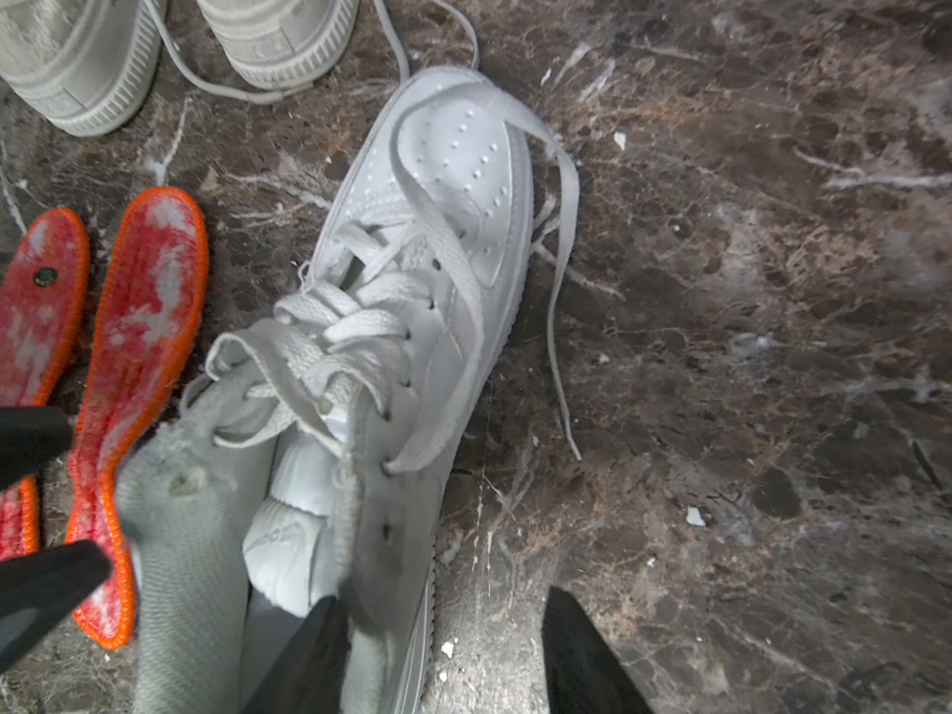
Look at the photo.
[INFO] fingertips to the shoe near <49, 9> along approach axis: 23.3 cm
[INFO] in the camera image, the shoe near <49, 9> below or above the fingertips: Above
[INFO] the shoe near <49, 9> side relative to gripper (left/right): Left
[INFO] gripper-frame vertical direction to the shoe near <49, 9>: Up
